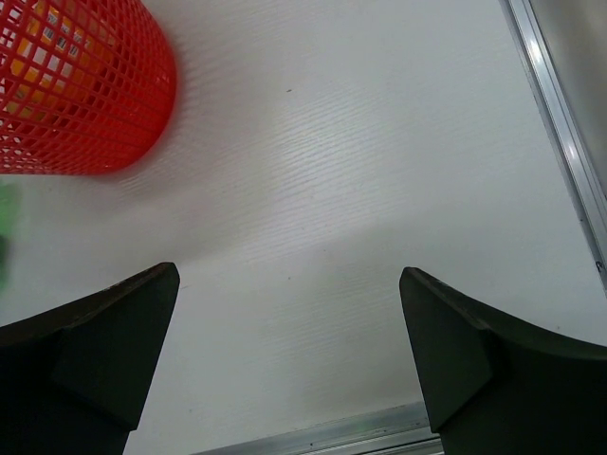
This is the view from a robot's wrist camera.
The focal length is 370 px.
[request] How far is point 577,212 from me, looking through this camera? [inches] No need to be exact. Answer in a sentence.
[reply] The distance from the camera to point 577,212 is 12 in.
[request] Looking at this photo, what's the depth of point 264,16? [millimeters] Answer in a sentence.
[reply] Looking through the camera, point 264,16 is about 342 mm away.
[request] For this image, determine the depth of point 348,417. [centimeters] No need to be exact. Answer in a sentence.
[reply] Along the camera's viewing axis, point 348,417 is 33 cm out.
